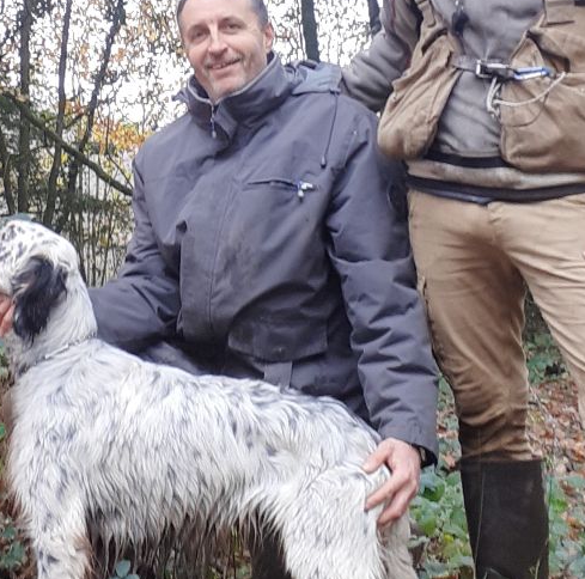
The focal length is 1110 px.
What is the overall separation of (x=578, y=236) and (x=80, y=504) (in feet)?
5.73

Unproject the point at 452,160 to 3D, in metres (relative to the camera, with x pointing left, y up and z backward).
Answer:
(-0.50, 0.41, -3.56)

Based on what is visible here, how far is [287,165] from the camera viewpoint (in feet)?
12.1

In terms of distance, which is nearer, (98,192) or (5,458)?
(5,458)

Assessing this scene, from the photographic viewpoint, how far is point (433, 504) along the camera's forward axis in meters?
4.91

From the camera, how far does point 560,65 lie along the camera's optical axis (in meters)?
3.35

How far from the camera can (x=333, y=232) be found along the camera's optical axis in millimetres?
3695

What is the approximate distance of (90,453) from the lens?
357 cm

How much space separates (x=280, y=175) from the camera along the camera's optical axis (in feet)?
12.1

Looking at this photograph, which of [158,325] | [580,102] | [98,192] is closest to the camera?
[580,102]

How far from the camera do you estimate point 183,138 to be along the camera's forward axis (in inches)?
156

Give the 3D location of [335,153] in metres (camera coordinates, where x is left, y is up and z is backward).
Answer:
(-0.14, 0.45, -3.72)

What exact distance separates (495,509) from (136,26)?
1199 cm

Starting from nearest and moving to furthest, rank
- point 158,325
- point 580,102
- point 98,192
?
point 580,102, point 158,325, point 98,192

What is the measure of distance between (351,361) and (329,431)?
0.37 metres

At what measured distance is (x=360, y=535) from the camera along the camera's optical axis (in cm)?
338

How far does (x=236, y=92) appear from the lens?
374 centimetres

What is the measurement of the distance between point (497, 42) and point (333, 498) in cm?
146

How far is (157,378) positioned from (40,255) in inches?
22.7

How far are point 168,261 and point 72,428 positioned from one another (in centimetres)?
72

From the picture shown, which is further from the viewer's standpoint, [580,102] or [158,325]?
[158,325]

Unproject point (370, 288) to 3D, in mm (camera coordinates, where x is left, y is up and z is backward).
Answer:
(-244, 3, -3585)
